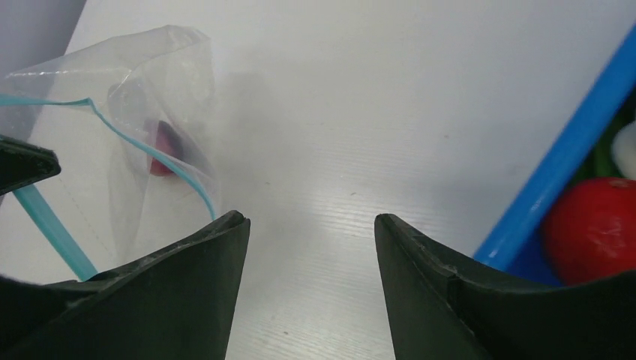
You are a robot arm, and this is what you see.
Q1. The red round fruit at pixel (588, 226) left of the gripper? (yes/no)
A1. no

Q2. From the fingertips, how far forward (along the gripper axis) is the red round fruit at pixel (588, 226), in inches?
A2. 0.5

